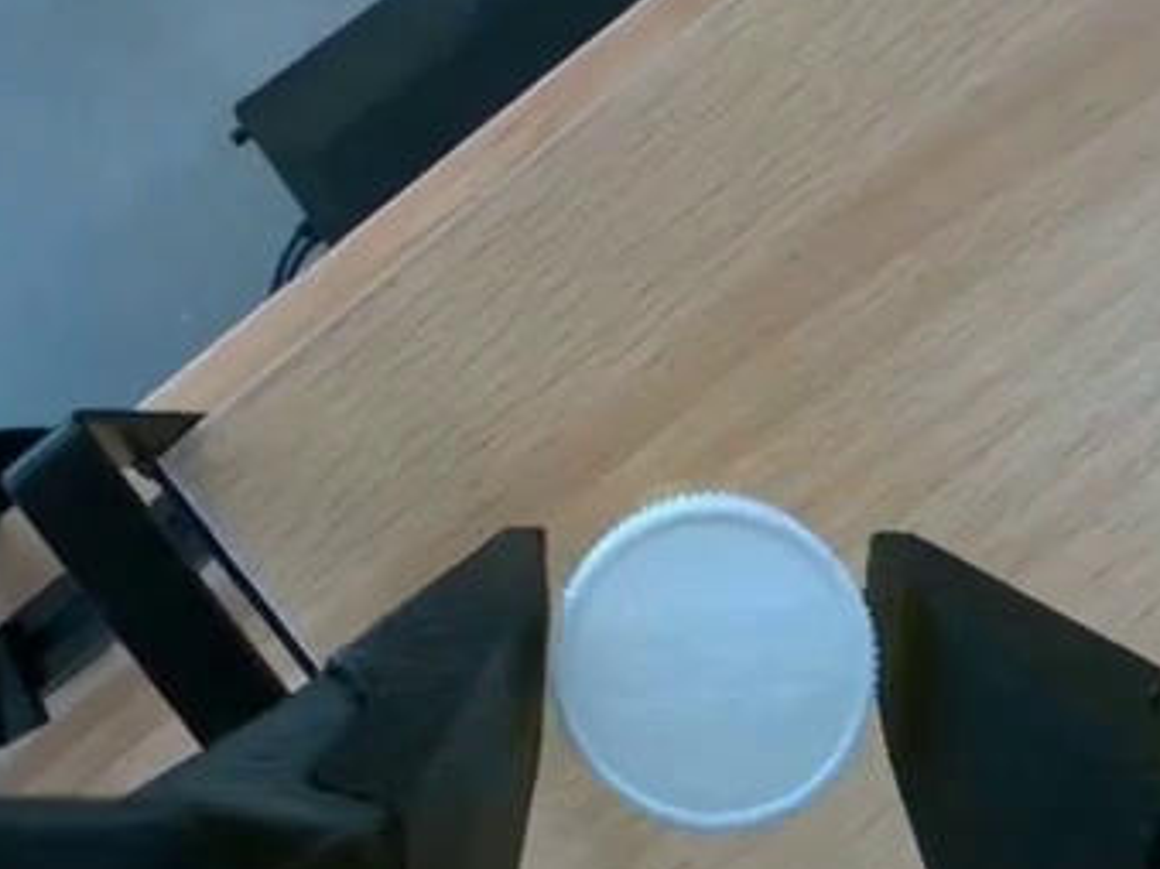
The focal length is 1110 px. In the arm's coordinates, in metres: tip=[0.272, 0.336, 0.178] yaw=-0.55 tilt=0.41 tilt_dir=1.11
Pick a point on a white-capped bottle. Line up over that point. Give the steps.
White-capped bottle: pixel (716, 655)
Spot straight below the gripper: (729, 586)
Gap right in the picture ≈ -0.002 m
Gap up in the picture ≈ -0.003 m
Picture right, in the arm's axes = (cos(yaw), sin(yaw)) = (cos(-0.55), sin(-0.55)) = (0.853, -0.523)
Picture up, in the arm's axes = (-sin(yaw), cos(yaw)) = (0.523, 0.853)
Move = gap right * picture right + gap up * picture up = -0.002 * (0.853, -0.523) + (-0.003) * (0.523, 0.853) = (-0.003, -0.002) m
New position = tip + move = (0.272, 0.336) + (-0.003, -0.002) = (0.269, 0.334) m
Distance to move = sqrt((-0.003)^2 + (-0.002)^2) = 0.004 m
Lined up before the move (within 0.02 m)? 0.004 < 0.02, so yes
